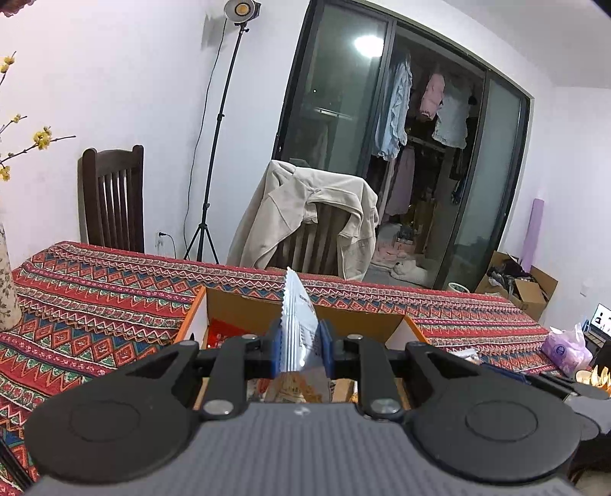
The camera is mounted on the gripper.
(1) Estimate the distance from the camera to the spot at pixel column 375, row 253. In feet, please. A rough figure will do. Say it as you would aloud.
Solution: eleven feet
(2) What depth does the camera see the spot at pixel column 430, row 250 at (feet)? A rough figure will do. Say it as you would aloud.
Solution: twelve feet
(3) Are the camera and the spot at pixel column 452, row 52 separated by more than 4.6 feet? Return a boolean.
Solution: true
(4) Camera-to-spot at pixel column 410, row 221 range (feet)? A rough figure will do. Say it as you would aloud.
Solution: thirteen feet
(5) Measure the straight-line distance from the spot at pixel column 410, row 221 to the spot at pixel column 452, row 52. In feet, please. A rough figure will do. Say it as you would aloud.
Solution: eight feet
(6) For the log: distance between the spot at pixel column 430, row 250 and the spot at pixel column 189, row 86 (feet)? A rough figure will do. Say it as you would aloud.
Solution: twelve feet
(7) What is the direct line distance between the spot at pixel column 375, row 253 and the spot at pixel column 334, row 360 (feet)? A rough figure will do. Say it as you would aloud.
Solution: eleven feet
